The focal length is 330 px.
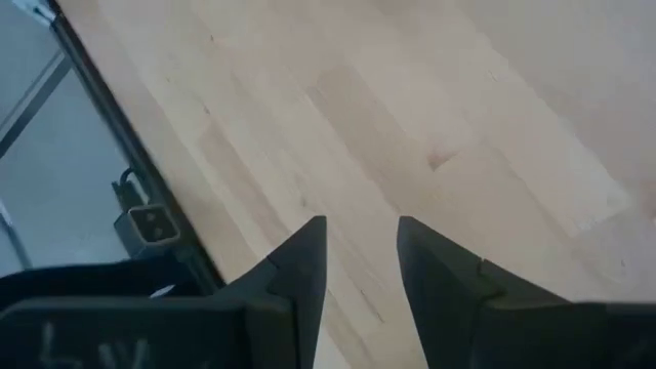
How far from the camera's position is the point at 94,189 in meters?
0.428

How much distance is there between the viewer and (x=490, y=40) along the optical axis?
257mm

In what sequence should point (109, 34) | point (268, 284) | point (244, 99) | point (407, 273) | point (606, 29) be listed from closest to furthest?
point (268, 284) < point (407, 273) < point (606, 29) < point (244, 99) < point (109, 34)

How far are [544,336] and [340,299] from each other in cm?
26.9

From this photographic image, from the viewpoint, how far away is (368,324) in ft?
0.958

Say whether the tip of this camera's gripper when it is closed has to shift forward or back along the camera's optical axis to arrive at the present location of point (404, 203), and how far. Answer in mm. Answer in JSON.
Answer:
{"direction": "forward", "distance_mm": 171}

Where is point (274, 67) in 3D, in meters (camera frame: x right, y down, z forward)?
(-0.052, -0.114, 0.319)

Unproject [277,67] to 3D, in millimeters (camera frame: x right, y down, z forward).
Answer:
(-49, -114, 318)

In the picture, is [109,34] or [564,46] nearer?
[564,46]

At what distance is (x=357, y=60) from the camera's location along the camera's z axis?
0.292 m

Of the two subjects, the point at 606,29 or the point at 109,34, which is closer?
the point at 606,29

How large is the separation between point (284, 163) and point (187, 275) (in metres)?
0.158

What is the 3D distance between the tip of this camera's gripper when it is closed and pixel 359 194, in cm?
18.5

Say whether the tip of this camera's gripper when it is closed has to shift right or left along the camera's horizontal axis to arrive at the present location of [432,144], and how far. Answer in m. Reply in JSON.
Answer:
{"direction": "right", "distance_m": 0.075}

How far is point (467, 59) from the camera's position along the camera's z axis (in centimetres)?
26.3

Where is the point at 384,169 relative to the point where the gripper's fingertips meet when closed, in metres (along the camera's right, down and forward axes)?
(0.038, -0.032, 0.176)

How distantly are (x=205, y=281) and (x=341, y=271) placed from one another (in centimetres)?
14.5

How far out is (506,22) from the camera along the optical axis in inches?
9.97

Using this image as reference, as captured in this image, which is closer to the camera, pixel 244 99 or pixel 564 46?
pixel 564 46

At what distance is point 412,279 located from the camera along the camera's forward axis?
0.092 meters

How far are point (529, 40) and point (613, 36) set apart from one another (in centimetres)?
5.2

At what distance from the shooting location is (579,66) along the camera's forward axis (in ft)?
0.782

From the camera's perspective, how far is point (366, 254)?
29.2cm

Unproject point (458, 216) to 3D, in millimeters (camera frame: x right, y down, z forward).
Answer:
(105, 25, 267)

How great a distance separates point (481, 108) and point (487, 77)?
24 mm

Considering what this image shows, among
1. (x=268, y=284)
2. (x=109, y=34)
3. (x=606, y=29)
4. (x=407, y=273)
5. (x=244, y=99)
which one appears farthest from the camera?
(x=109, y=34)

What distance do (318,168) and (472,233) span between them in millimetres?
141
